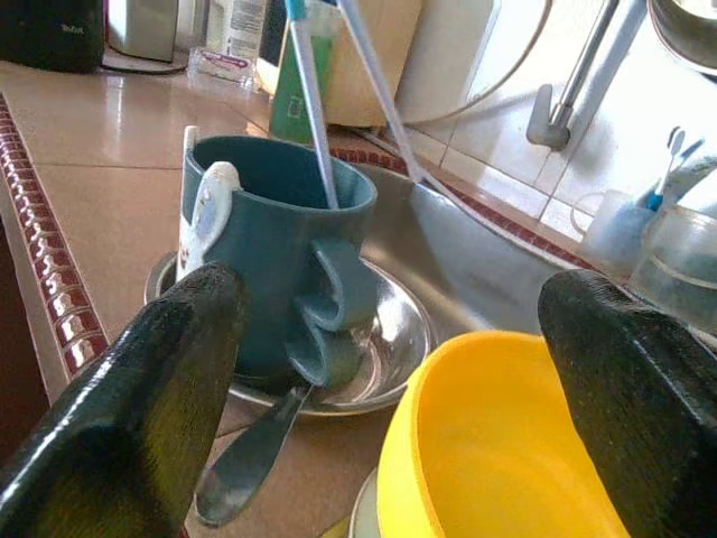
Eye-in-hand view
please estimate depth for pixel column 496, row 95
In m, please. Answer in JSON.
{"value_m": 0.631}
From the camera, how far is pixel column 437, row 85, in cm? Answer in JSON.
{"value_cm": 70.1}
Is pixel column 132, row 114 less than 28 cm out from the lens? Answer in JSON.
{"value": false}
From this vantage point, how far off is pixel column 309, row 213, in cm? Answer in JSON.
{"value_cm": 15.8}
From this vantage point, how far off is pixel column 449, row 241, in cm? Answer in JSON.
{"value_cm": 60.7}
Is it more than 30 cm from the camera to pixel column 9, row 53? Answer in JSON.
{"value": true}
